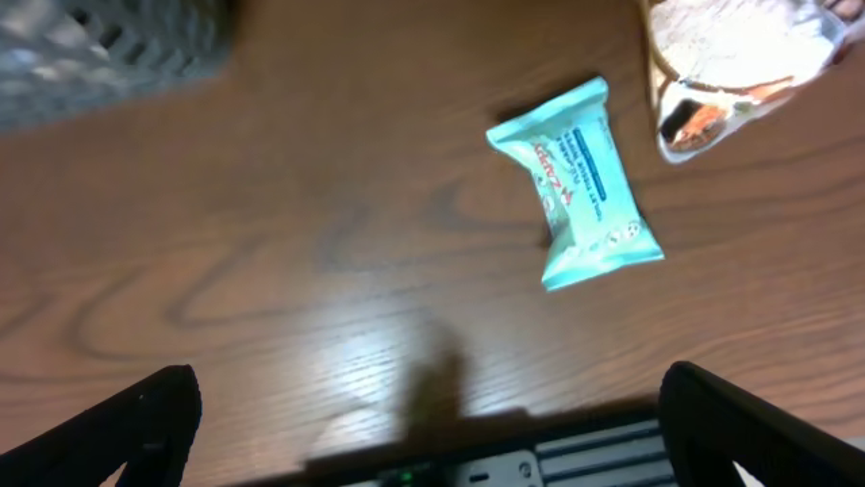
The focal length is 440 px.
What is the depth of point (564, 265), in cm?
29.3
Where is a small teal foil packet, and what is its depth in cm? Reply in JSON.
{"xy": [579, 183], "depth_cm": 27.9}
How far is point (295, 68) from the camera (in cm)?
32.5
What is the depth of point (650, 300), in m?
0.33
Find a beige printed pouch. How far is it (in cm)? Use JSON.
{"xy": [731, 54], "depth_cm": 27.7}
